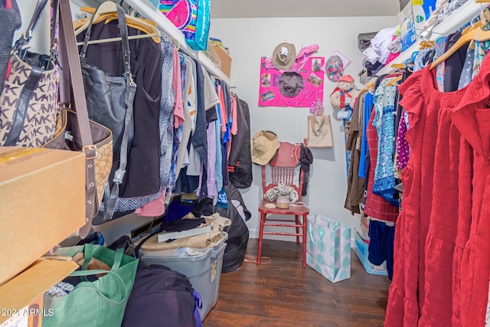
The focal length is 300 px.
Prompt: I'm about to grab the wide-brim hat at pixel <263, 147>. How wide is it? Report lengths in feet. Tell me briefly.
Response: About 1.2 ft across.

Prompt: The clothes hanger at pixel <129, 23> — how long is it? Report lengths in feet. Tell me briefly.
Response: Best guess, 1.2 ft.

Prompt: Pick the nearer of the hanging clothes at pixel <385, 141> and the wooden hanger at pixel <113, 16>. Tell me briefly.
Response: That's the wooden hanger.

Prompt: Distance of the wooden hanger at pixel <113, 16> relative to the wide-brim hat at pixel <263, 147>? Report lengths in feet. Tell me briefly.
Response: Just about 6.7 ft.

